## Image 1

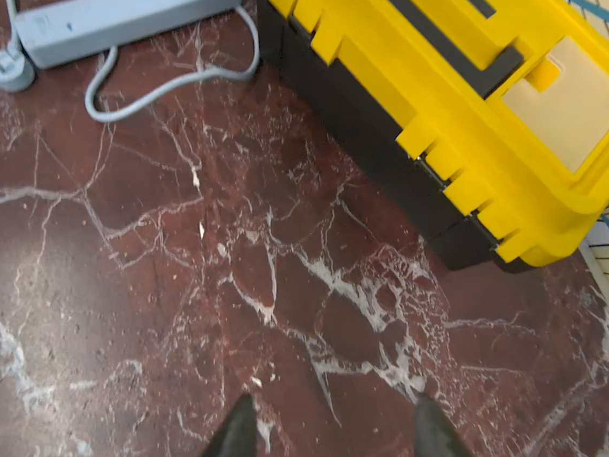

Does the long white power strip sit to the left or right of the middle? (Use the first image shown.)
left

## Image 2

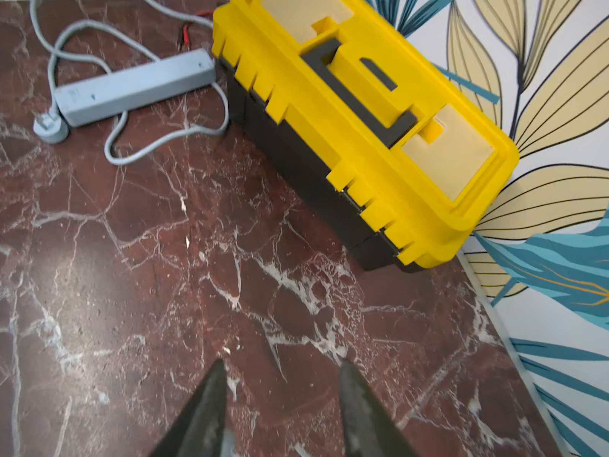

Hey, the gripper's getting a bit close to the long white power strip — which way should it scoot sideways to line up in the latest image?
left

